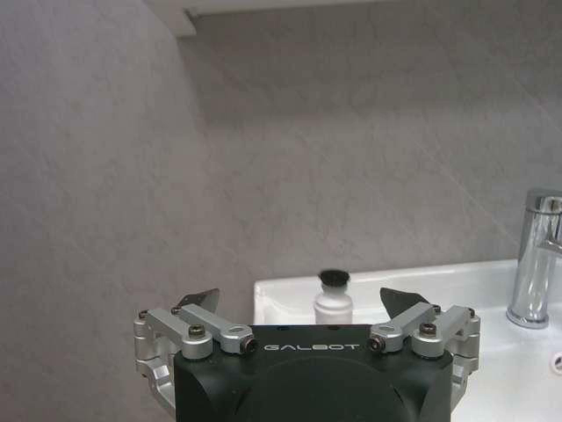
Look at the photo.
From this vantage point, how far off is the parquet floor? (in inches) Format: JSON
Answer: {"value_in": null}
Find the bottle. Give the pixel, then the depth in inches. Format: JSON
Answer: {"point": [334, 299], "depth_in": 13.4}
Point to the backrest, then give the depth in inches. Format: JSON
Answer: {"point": null, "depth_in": null}
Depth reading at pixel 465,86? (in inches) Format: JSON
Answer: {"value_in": 19.4}
